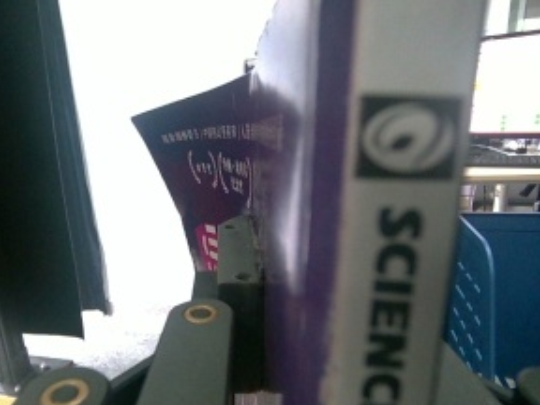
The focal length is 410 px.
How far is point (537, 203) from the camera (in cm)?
162.1
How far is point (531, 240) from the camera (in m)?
0.295
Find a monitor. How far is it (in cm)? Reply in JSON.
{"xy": [533, 68], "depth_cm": 148.4}
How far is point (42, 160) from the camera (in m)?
1.337
